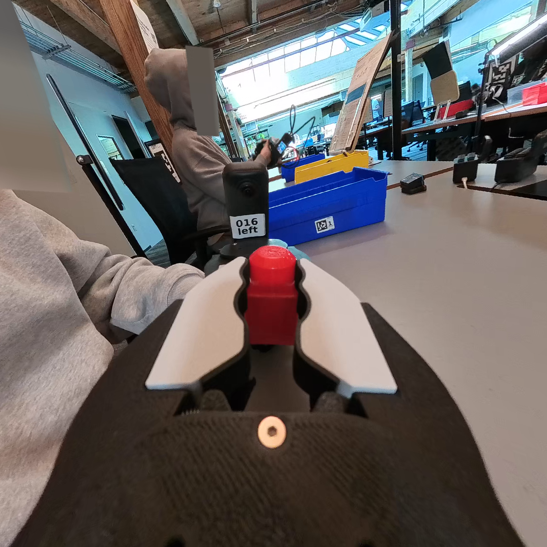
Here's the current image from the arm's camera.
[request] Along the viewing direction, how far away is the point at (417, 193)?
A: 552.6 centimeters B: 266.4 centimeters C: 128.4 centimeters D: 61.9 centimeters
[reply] D: 61.9 centimeters
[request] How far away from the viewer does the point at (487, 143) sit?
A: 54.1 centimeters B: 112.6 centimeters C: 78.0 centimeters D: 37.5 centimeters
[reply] A: 54.1 centimeters
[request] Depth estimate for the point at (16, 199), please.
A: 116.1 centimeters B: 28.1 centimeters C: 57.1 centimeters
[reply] B: 28.1 centimeters
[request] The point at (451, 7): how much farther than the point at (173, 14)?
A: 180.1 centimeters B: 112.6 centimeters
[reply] B: 112.6 centimeters
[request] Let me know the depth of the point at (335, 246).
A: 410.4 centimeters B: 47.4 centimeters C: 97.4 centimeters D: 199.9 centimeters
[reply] B: 47.4 centimeters
